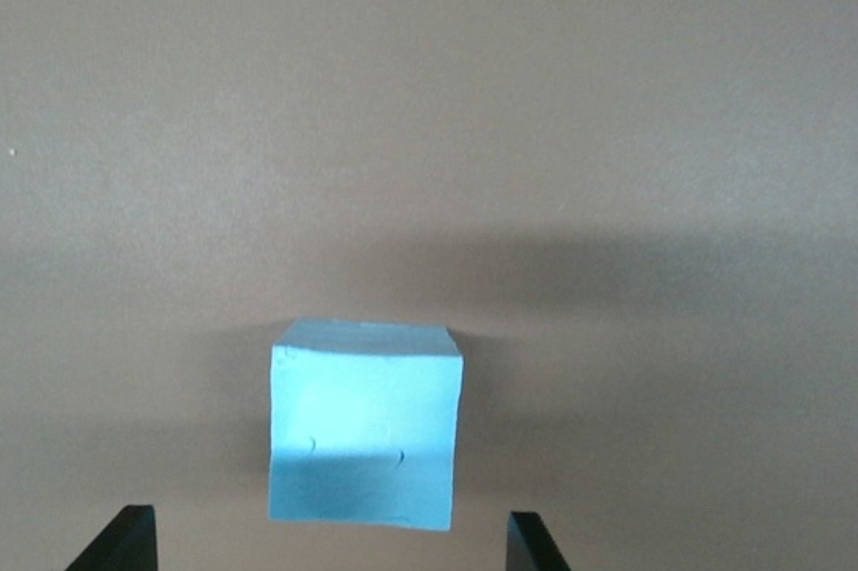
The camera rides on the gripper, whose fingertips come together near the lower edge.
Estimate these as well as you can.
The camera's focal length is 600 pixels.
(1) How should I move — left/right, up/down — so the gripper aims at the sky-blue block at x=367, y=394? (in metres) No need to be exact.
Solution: Right: 0.01 m / up: 0.04 m
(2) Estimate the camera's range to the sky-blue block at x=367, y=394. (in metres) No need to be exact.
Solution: 0.19 m
